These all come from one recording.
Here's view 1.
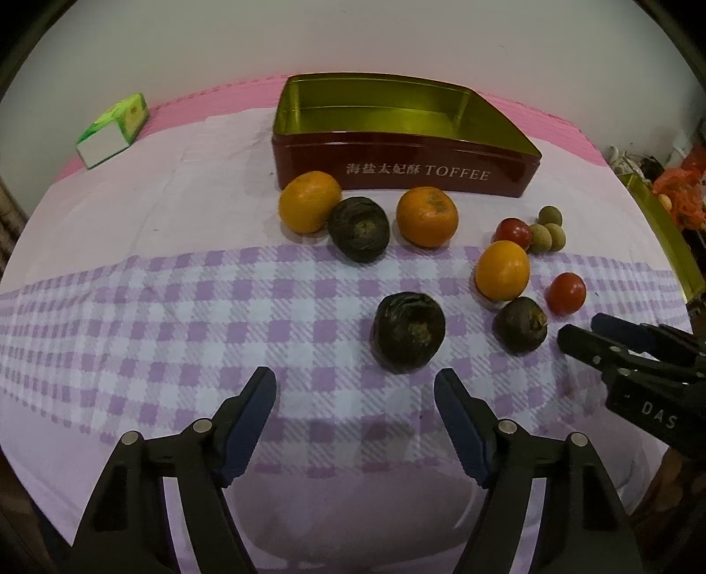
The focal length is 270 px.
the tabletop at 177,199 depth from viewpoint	8 in
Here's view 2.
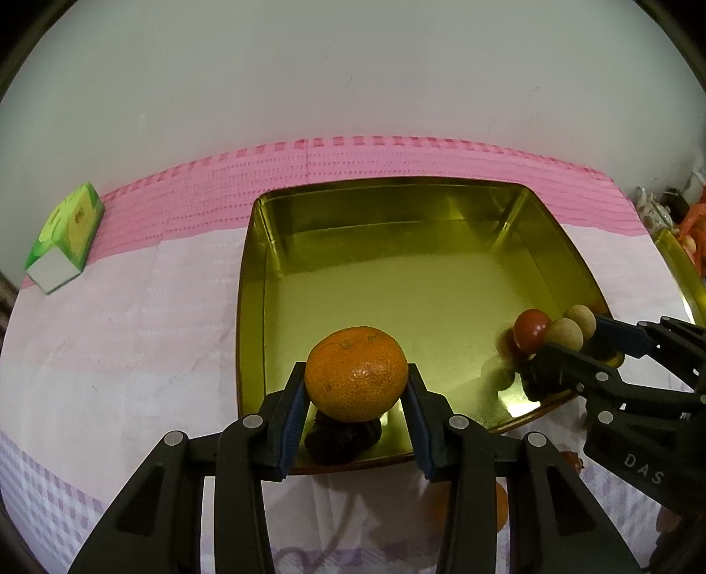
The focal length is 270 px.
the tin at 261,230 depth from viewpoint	7 in
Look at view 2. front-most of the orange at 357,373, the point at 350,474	the orange at 357,373
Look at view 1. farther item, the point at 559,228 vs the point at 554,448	the point at 559,228
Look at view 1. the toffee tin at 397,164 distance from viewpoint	7 in
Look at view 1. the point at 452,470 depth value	4 in
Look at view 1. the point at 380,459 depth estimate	5 in
